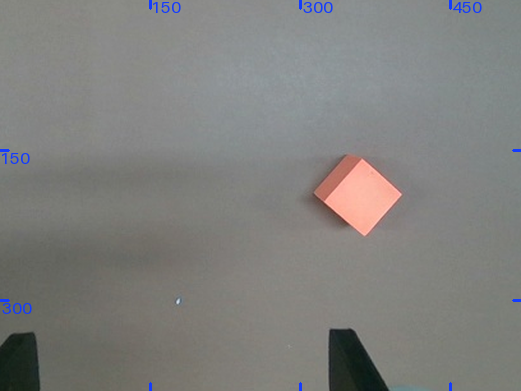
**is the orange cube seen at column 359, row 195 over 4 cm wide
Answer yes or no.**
yes

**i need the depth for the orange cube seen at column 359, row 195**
52.4 cm

